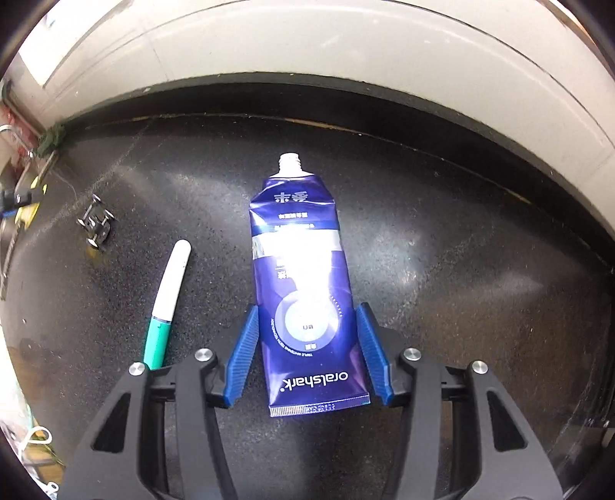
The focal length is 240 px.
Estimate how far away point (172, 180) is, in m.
0.192
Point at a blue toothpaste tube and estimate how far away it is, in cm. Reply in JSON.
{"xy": [303, 292], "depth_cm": 11.0}
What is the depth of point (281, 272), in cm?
11.3
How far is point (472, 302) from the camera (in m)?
0.140
